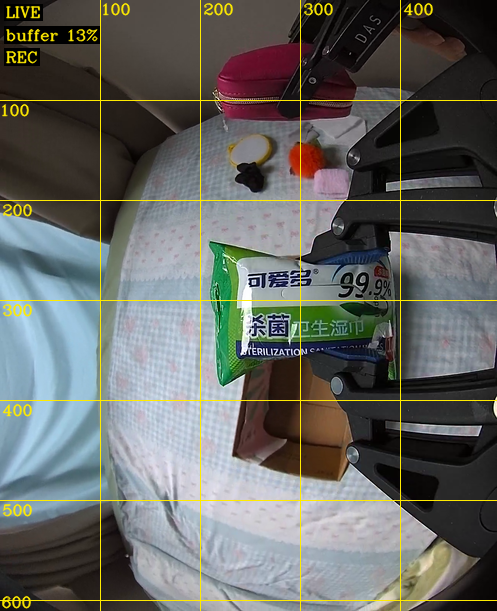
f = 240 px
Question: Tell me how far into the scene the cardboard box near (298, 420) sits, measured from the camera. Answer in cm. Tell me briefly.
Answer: Somewhere near 36.8 cm.

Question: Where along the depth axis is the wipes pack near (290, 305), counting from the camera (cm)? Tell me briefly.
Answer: About 9.6 cm.

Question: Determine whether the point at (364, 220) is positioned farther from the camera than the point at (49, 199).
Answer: no

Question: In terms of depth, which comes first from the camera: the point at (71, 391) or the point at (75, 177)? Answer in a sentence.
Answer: The point at (75, 177) is closer to the camera.

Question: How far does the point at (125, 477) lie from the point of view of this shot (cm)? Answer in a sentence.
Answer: That's 55.4 cm.

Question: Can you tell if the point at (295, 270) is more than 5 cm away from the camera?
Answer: yes

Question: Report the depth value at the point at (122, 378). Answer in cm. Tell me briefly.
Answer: About 58.6 cm.

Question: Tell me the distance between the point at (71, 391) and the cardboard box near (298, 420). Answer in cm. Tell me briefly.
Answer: Roughly 88.1 cm.

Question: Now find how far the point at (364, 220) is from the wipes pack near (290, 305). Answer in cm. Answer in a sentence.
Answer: They're about 4.6 cm apart.

